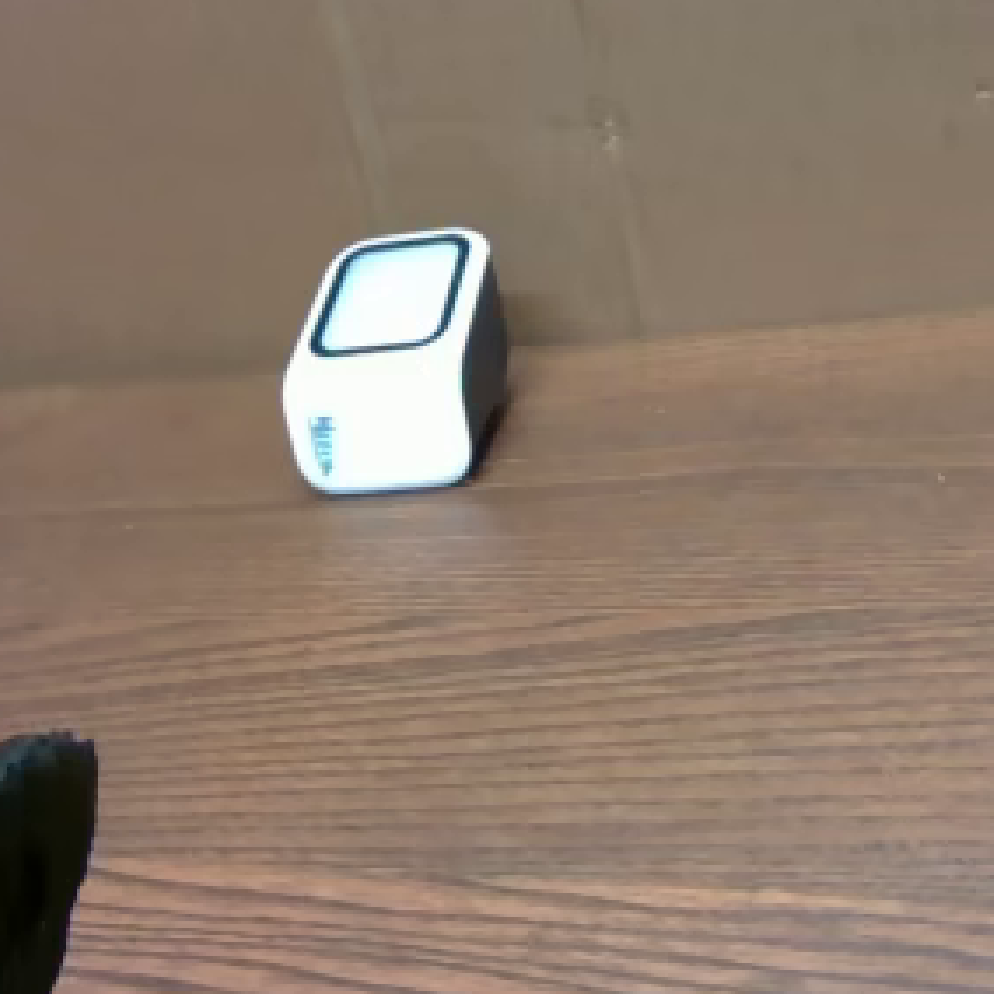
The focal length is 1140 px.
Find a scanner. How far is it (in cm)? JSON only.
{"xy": [390, 362], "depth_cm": 52.3}
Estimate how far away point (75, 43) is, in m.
0.67
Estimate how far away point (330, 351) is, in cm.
53.9
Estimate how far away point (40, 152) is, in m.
0.71
